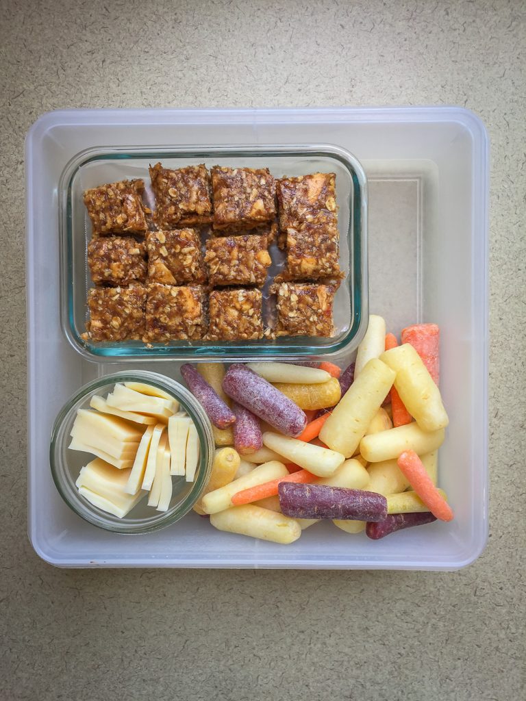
In the real world, how wide is the round glass bowl seen at [78, 459]? Give it in centimeters. Answer in a sentence. -> It's about 9.4 cm across.
What would the rectangular glass container seen at [233, 157] measure tip to tip? Give it in centimeters. Tell me briefly. -> around 18.5 cm
How far into the scene is the rectangular glass container seen at [233, 157], counting from the camera? Give it in centimeters. Answer in a sentence. -> The depth is 46.5 cm.
